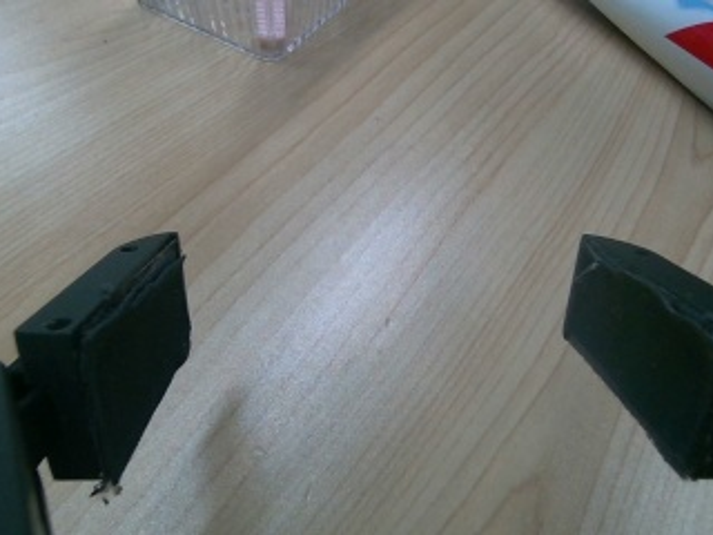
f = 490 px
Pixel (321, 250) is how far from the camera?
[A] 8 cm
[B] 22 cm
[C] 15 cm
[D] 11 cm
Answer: C
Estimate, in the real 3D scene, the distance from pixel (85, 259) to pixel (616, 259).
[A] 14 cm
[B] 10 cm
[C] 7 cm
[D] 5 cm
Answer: A
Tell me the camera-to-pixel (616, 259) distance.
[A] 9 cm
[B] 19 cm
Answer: A
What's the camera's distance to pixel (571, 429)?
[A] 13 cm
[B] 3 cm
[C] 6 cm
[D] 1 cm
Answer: A
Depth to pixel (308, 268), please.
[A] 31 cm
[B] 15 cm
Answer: B
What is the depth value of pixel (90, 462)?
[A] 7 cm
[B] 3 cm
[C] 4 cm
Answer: A
